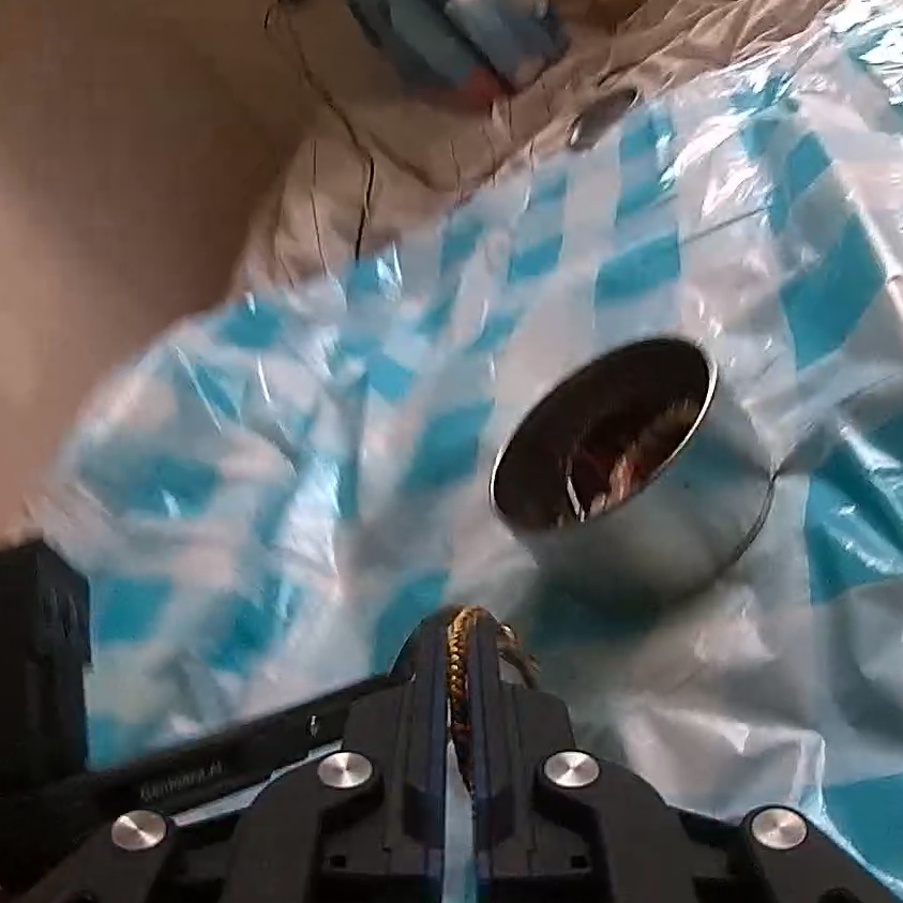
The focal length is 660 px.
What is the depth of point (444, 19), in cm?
74.6
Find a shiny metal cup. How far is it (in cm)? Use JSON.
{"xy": [682, 524], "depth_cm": 19.6}
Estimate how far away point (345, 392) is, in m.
0.499
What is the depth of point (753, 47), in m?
0.498
